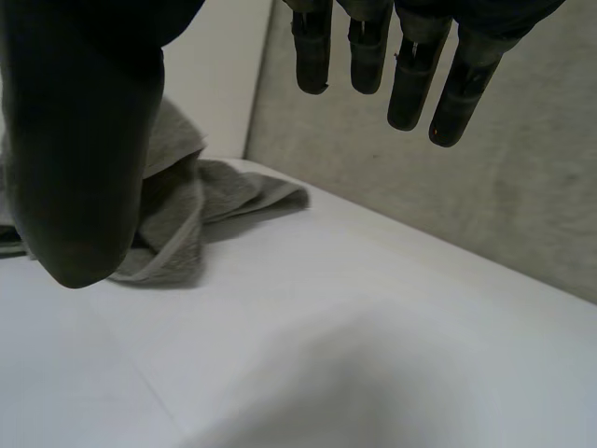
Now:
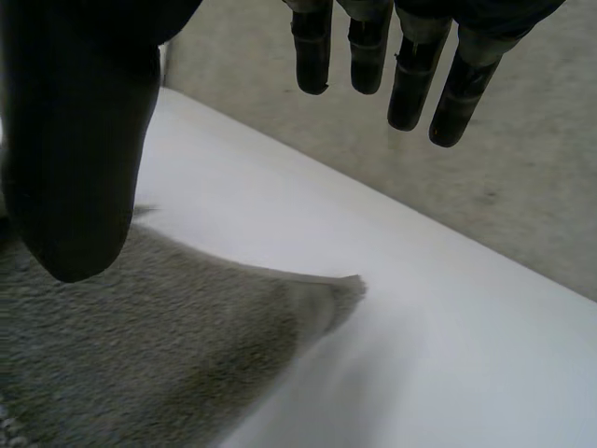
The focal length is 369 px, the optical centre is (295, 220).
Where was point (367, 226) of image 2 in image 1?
[490, 303]
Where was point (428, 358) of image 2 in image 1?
out of view
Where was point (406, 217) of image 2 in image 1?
[531, 290]
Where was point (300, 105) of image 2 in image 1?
[389, 171]
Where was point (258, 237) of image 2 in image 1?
[375, 322]
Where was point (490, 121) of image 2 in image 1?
out of view
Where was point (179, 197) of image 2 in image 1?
[280, 275]
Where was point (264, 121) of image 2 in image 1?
[349, 189]
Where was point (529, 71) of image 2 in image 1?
out of view
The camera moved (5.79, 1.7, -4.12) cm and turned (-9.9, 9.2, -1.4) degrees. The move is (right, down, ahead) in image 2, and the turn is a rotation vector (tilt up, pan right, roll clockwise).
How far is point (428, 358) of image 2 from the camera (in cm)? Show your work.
Match in image 1: out of view, so can't triangulate
Depth ≈ 32.2 cm
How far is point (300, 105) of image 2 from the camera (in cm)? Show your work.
Match in image 1: (389, 171)
Lens distortion: small
Corrected for the turn = (389, 171) rotated by (9.9, -9.2, 1.4) degrees = (332, 108)
Parallax in x = 332 - 300 = 32 px
Pixels from centre = 332 - 295 = 37 px
Depth = (focal length · move right - pixels from centre · move ahead) / parallax = (369 · 5.79 - 37 · (-4.12)) / 32 = (2136.51 - (-152.44)) / 32 = 2288.95 / 32 = 71.5 cm
